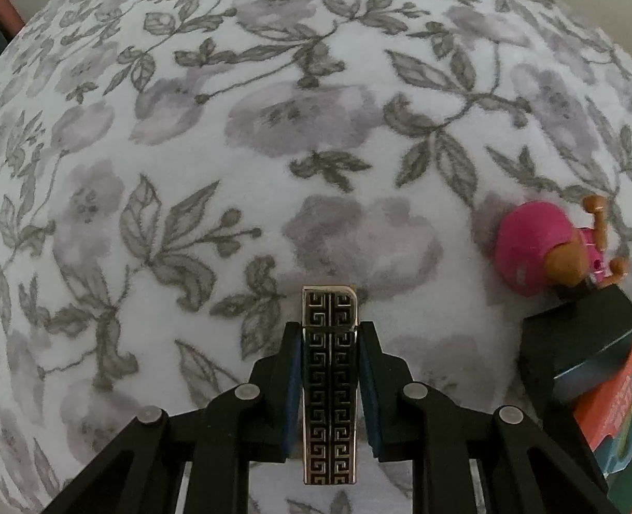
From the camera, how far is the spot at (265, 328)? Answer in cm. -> 13.0
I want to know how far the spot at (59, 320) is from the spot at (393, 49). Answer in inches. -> 9.8
